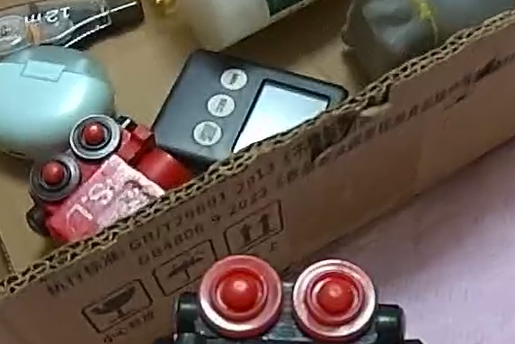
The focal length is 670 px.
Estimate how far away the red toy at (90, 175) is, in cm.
24.2
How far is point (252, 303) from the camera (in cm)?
14.3
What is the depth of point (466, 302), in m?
0.238
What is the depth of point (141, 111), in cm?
27.7
